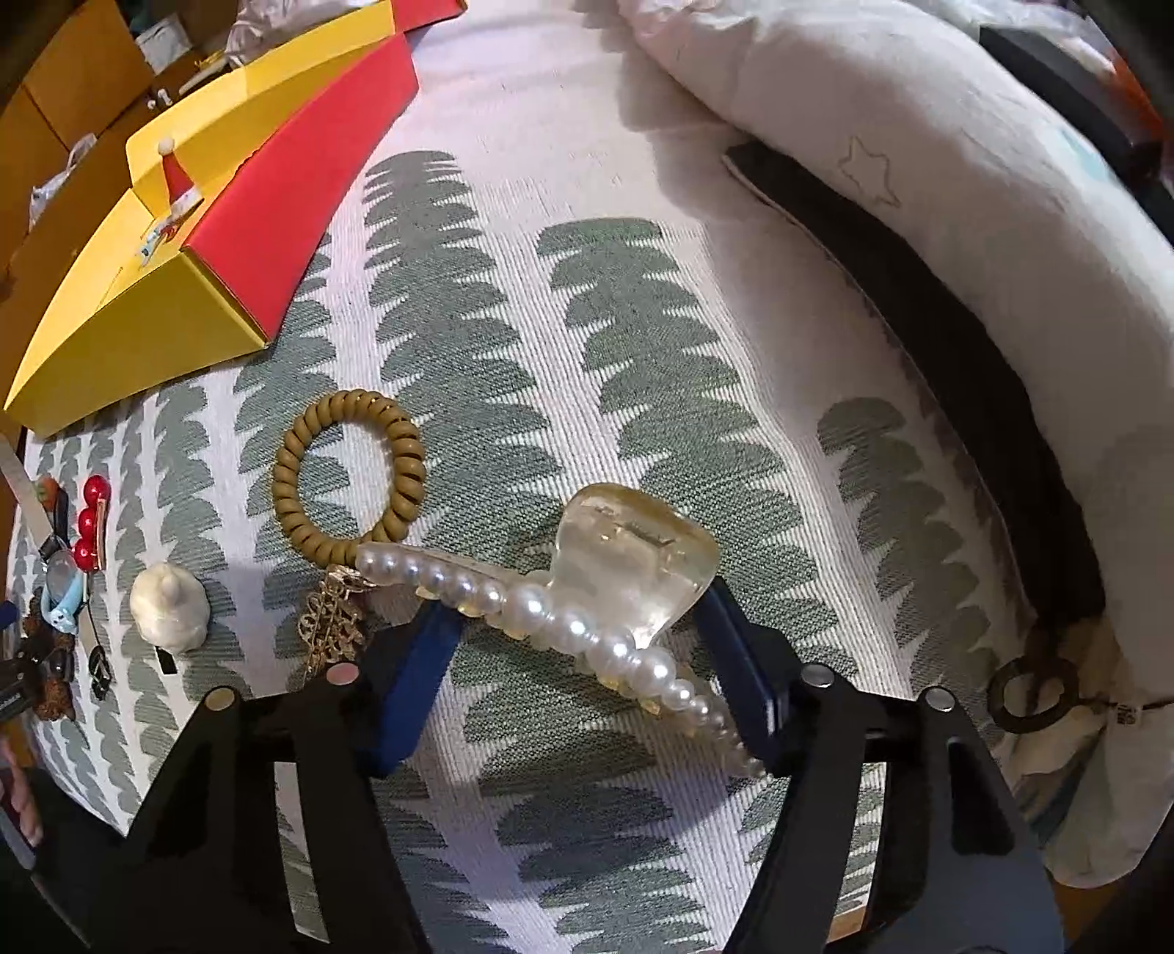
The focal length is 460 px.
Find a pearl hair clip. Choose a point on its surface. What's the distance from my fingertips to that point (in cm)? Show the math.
Where the fingertips would meet: pixel (583, 597), depth ~ 12.9 cm
Pearl hair clip: pixel (629, 564), depth ~ 9.3 cm
Ahead = object depth - fingertip depth = 9.3 - 12.9 = -3.6 cm
Right of the fingertips ~ 0.9 cm
Down from the fingertips ~ -1.7 cm
Straight-line distance = sqrt(ahead**2 + right**2 + down**2) = sqrt((-3.6)**2 + 0.9**2 + (-1.7)**2) = 4.1 cm
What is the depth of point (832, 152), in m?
0.119
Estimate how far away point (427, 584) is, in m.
0.092
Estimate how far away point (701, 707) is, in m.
0.087
